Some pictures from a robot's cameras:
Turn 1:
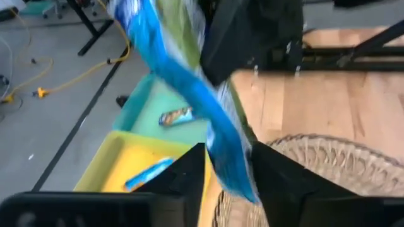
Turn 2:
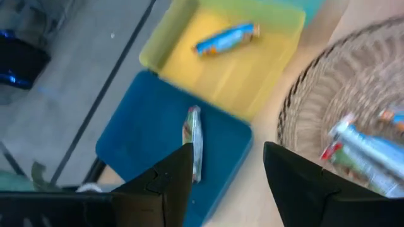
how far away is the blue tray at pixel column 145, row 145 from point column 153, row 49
7.8 in
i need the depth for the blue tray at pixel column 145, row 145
16.5 in
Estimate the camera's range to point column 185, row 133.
14.1 in
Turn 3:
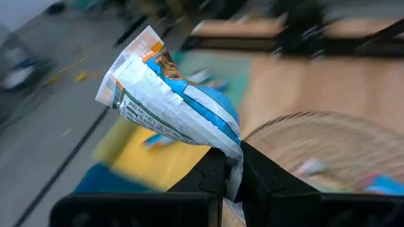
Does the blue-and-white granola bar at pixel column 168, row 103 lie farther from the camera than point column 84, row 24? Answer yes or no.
No
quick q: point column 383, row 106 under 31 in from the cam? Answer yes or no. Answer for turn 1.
Yes
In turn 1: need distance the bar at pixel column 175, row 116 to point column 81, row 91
78.2 in
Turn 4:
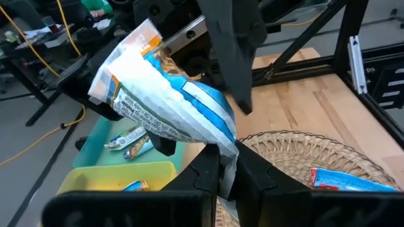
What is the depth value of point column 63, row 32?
69.5 in
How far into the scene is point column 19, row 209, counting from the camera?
60.4 in
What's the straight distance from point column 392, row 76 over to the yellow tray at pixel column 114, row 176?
32.1 in
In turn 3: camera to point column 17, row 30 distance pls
132.5 in
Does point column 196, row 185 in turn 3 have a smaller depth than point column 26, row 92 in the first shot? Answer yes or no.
Yes
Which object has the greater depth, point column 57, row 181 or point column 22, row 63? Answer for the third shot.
Point column 22, row 63
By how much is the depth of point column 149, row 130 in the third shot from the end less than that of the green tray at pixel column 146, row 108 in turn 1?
6.1 in
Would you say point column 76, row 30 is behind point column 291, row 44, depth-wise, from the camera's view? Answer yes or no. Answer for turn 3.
Yes
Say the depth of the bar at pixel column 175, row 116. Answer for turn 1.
20.6 in
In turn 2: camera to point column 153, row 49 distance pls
16.4 in
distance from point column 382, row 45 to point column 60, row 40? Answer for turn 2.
109.2 in
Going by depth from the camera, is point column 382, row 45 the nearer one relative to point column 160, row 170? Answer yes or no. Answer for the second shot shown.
No
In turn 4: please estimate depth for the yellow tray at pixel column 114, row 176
18.4 in
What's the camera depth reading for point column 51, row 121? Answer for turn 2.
76.3 in
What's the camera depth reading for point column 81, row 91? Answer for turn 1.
82.2 in
